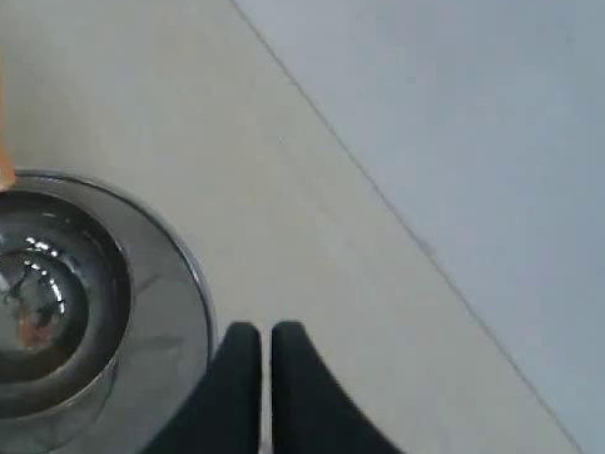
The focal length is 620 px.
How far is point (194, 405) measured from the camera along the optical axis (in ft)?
0.280

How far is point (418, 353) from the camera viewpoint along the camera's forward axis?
0.518 metres

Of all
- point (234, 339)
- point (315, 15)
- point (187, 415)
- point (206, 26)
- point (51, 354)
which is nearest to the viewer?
point (187, 415)

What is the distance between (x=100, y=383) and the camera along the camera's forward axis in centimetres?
41.5

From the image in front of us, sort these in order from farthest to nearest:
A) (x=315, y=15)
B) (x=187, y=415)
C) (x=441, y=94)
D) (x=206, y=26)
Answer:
(x=206, y=26), (x=315, y=15), (x=441, y=94), (x=187, y=415)

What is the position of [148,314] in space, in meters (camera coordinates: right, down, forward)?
(-0.106, 0.060, 0.424)

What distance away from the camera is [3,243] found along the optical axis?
1.299ft

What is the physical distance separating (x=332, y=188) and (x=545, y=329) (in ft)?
0.661

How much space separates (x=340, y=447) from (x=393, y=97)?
42.0 centimetres

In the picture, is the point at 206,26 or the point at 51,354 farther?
the point at 206,26

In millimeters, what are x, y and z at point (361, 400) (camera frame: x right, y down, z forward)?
(45, 133, 486)

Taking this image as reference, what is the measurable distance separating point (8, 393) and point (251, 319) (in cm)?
17.6

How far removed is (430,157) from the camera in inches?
18.85

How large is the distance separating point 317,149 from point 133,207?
20.3cm

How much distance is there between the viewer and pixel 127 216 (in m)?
0.400

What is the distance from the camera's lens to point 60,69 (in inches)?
19.28

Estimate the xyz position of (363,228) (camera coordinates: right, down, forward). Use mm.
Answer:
(53, 1, 539)

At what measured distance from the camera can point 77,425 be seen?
1.294 feet

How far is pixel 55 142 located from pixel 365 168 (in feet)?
0.852

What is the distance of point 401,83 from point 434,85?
1.24 inches

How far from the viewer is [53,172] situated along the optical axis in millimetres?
388

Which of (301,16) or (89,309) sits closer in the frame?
(89,309)

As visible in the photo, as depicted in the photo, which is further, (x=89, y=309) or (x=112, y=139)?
(x=112, y=139)
